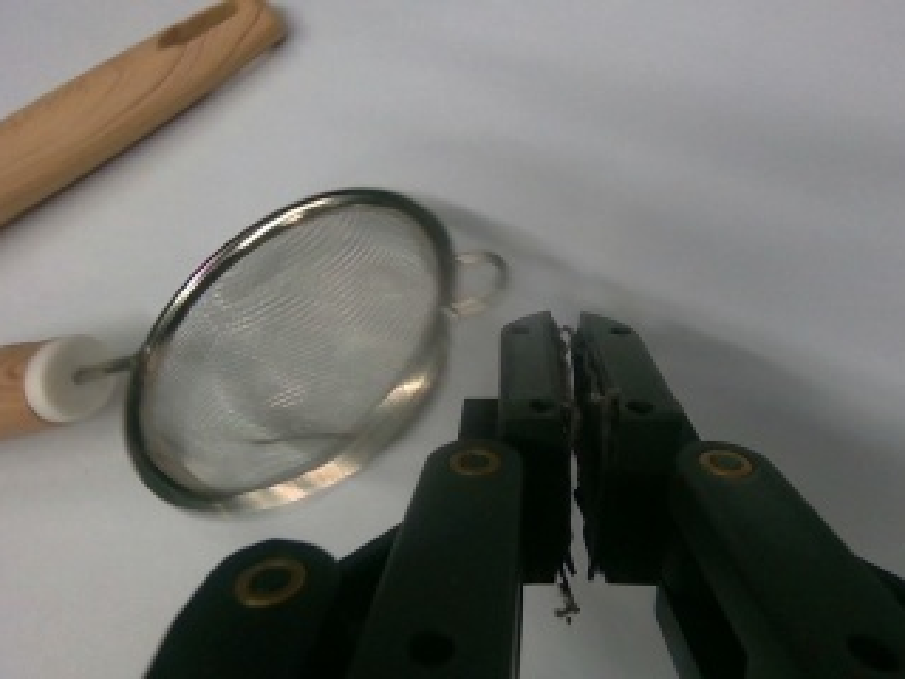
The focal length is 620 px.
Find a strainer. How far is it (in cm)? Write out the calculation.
Location: (289, 360)
Opposite edges: (130, 447), (472, 253)
Apparent span = sqrt((472 - 130)^2 + (447 - 253)^2) = 393 px
Real span: about 8.8 cm
Depth = focal length * real span / apparent span = 620 * 8.8 / 393 = 13.9 cm
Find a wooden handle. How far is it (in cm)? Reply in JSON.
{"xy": [52, 142], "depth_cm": 15.7}
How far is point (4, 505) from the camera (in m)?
0.151
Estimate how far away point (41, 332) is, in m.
0.162
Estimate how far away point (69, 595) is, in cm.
14.2
